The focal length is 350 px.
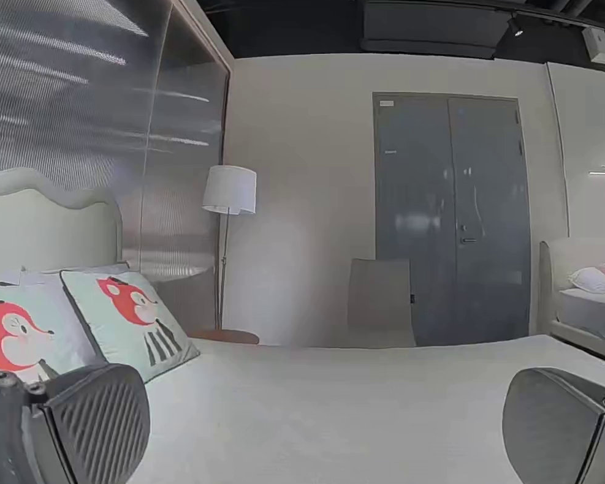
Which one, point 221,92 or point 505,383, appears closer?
point 505,383

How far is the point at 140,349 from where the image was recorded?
3.140ft

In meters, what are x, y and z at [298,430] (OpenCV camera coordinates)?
(-0.016, 0.423, 0.715)

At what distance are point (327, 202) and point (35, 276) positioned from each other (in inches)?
92.30

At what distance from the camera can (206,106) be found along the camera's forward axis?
2.700 meters

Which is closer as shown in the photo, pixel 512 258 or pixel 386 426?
pixel 386 426

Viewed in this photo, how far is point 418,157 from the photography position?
285.4 cm

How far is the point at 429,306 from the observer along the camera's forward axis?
282.0cm

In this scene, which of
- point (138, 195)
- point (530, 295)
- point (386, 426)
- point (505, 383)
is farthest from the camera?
point (530, 295)

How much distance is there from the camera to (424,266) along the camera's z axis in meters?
2.834

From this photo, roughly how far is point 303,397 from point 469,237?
2.412 meters

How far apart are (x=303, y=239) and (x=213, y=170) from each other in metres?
1.027

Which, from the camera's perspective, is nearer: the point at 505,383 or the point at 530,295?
the point at 505,383

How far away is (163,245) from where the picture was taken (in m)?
2.093

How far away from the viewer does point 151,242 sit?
6.414 ft

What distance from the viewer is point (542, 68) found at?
2.674 metres

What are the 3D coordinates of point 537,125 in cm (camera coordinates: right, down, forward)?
(223.3, -107.2, 268.7)

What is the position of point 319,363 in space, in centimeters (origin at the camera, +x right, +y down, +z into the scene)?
(5.5, 43.0, 118.5)

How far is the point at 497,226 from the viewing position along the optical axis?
2.750m

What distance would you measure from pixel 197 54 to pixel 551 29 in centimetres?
366.9

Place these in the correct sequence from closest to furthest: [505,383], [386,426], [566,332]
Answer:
1. [386,426]
2. [505,383]
3. [566,332]

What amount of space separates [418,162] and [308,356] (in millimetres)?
2172

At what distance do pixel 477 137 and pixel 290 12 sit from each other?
7.413 ft
